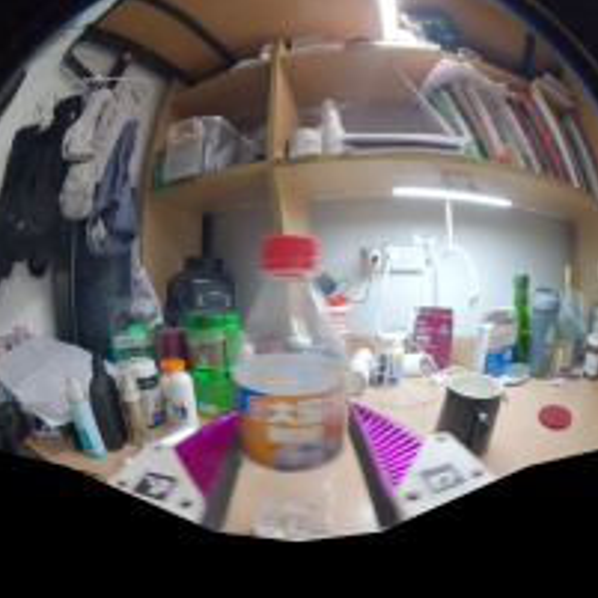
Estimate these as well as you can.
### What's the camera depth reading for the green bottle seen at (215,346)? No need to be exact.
0.39 metres

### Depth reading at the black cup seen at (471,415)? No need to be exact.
0.24 metres

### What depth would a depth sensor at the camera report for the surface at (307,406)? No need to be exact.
0.11 metres

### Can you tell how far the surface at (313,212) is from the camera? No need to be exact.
0.84 metres

